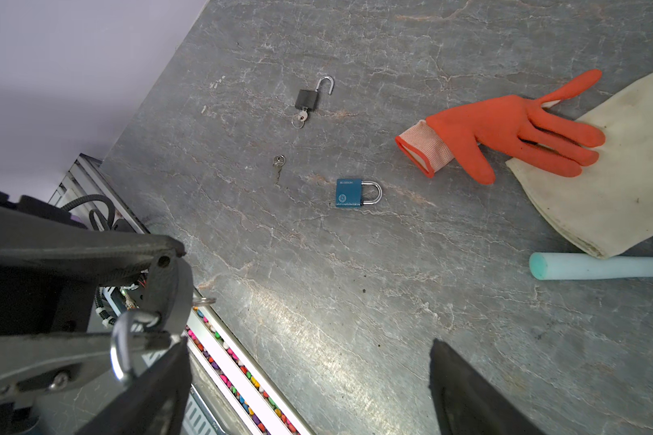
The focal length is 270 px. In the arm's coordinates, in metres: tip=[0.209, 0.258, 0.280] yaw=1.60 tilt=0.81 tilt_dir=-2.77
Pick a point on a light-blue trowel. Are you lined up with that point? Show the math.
Light-blue trowel: at (598, 266)
Spot straight below the gripper: (379, 305)
Error right in the picture ≈ 0.208 m
Error up in the picture ≈ 0.036 m
Picture right, in the arm's axes = (cos(yaw), sin(yaw)) = (cos(1.60), sin(1.60)) = (-0.029, 1.000)
Picture up, in the arm's axes = (-sin(yaw), cos(yaw)) = (-1.000, -0.029)
Move = error right × picture right + error up × picture up = 0.208 × (-0.029, 1.000) + 0.036 × (-1.000, -0.029) = (-0.042, 0.207) m
Target = tip + move = (0.209, 0.258) + (-0.042, 0.207) = (0.167, 0.465) m
Distance to move = √((-0.042)² + 0.207²) = 0.211 m
Lined up (within 0.02 m)? 0.211 ≥ 0.02, so no
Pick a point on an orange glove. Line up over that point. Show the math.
Orange glove: at (505, 132)
Spot straight below the gripper: (379, 305)
Error right in the picture ≈ 0.156 m
Error up in the picture ≈ 0.177 m
Picture right, in the arm's axes = (cos(yaw), sin(yaw)) = (cos(1.60), sin(1.60)) = (-0.029, 1.000)
Picture up, in the arm's axes = (-sin(yaw), cos(yaw)) = (-1.000, -0.029)
Move = error right × picture right + error up × picture up = 0.156 × (-0.029, 1.000) + 0.177 × (-1.000, -0.029) = (-0.182, 0.151) m
Target = tip + move = (0.209, 0.258) + (-0.182, 0.151) = (0.027, 0.409) m
Distance to move = √((-0.182)² + 0.151²) = 0.236 m
Lined up already (within 0.02 m)? 0.236 ≥ 0.02, so no
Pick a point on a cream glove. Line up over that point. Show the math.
Cream glove: at (610, 170)
Spot straight below the gripper: (379, 305)
Error right in the picture ≈ 0.248 m
Error up in the picture ≈ 0.128 m
Picture right, in the arm's axes = (cos(yaw), sin(yaw)) = (cos(1.60), sin(1.60)) = (-0.029, 1.000)
Picture up, in the arm's axes = (-sin(yaw), cos(yaw)) = (-1.000, -0.029)
Move = error right × picture right + error up × picture up = 0.248 × (-0.029, 1.000) + 0.128 × (-1.000, -0.029) = (-0.135, 0.244) m
Target = tip + move = (0.209, 0.258) + (-0.135, 0.244) = (0.074, 0.502) m
Distance to move = √((-0.135)² + 0.244²) = 0.279 m
Lined up already (within 0.02 m)? 0.279 ≥ 0.02, so no
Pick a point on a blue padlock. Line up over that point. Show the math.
Blue padlock: at (349, 193)
Spot straight below the gripper: (379, 305)
Error right in the picture ≈ -0.027 m
Error up in the picture ≈ 0.134 m
Picture right, in the arm's axes = (cos(yaw), sin(yaw)) = (cos(1.60), sin(1.60)) = (-0.029, 1.000)
Picture up, in the arm's axes = (-sin(yaw), cos(yaw)) = (-1.000, -0.029)
Move = error right × picture right + error up × picture up = -0.027 × (-0.029, 1.000) + 0.134 × (-1.000, -0.029) = (-0.133, -0.031) m
Target = tip + move = (0.209, 0.258) + (-0.133, -0.031) = (0.076, 0.227) m
Distance to move = √((-0.133)² + (-0.031)²) = 0.137 m
Lined up already (within 0.02 m)? 0.137 ≥ 0.02, so no
